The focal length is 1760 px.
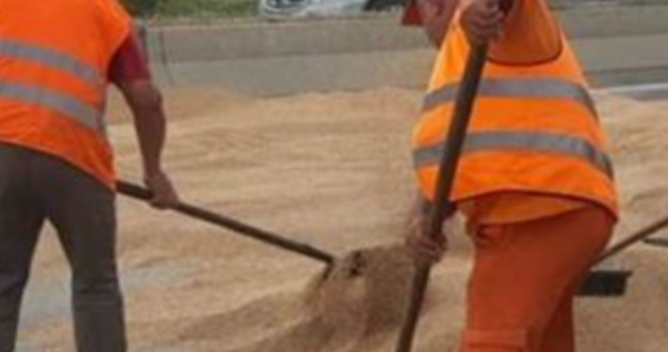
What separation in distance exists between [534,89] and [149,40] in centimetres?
977

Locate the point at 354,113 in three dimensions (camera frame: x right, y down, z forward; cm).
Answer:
(14, -41, 1163)

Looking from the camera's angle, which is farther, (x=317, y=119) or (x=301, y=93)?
(x=301, y=93)

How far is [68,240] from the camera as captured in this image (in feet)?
17.5

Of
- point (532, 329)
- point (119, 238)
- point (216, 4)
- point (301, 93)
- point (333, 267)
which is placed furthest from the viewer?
point (216, 4)

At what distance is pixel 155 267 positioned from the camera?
7338mm

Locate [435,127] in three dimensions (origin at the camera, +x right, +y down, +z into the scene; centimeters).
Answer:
(25, -12, 427)

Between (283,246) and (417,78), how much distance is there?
8.85m

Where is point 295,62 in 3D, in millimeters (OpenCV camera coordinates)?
(-310, -923, 14379)

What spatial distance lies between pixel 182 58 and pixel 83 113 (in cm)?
879

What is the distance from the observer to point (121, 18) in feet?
17.5

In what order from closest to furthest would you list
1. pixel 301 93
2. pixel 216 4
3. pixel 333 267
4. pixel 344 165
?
pixel 333 267 < pixel 344 165 < pixel 301 93 < pixel 216 4

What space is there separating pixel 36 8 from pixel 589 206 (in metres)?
1.86

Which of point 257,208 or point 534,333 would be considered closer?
point 534,333

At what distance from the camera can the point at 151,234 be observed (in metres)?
7.75

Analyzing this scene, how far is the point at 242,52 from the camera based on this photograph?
14.2 metres

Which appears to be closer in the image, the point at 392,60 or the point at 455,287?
the point at 455,287

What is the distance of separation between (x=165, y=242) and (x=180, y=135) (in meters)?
3.00

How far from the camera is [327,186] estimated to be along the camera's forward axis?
29.0ft

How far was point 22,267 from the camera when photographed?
5.37 meters

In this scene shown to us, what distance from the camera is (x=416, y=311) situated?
4.41 m

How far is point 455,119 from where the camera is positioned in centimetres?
400

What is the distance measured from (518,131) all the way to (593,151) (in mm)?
204
